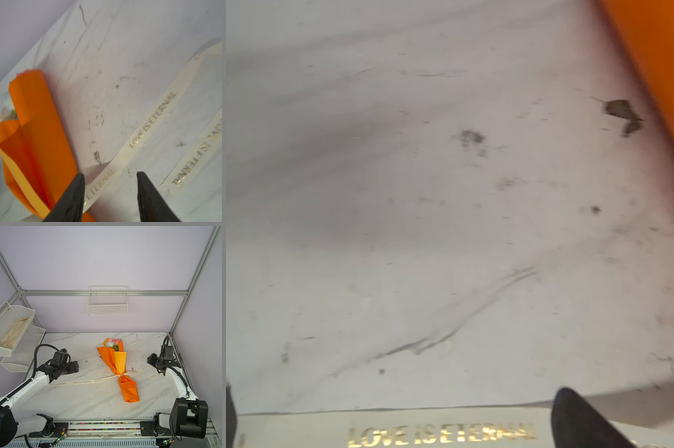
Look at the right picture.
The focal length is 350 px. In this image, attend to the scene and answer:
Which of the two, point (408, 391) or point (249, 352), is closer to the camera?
point (249, 352)

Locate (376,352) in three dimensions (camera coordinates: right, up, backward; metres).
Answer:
(-0.045, -0.071, -0.207)

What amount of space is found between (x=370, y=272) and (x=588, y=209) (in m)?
0.156

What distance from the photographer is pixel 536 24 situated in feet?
0.870

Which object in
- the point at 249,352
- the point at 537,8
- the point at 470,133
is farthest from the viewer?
the point at 537,8

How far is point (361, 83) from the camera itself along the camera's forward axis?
0.220 m

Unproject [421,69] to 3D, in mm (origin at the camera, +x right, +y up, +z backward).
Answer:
(-20, 98, -234)

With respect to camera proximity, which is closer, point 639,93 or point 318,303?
point 318,303

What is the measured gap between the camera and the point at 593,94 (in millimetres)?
273

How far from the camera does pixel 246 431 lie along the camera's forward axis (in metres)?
0.180

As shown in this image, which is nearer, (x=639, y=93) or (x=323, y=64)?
(x=323, y=64)

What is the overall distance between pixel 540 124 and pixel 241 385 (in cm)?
24.4

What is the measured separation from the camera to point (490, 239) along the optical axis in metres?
0.236

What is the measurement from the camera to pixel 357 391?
20.1 centimetres

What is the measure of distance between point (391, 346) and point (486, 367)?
0.200 feet

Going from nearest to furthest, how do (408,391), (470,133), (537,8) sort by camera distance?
(408,391)
(470,133)
(537,8)

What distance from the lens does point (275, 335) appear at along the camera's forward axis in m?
0.190

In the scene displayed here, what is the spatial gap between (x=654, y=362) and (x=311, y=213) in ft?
0.807

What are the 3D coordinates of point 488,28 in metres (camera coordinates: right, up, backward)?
(0.026, 0.131, -0.253)

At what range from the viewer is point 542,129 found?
0.257 m

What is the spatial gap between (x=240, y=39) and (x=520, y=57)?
0.621ft

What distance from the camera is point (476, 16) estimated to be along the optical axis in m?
0.251

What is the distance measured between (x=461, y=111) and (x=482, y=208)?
0.063 meters
